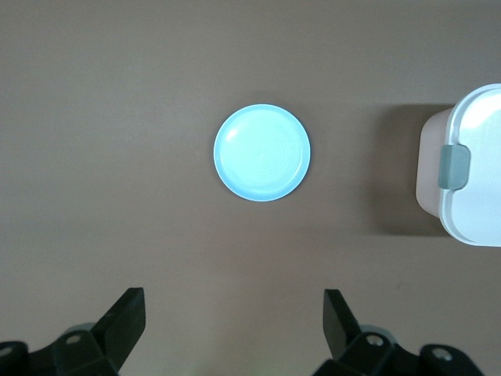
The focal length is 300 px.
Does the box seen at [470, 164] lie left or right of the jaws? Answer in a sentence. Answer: Horizontally, the box is offset from the gripper to the right.
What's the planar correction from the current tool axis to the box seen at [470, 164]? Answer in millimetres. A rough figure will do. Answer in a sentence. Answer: The alignment correction needed for the box seen at [470, 164] in the tool frame is 326 millimetres to the right and 76 millimetres up.
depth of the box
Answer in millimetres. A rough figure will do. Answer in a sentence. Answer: Along the camera's viewing axis, the box is 438 millimetres out.
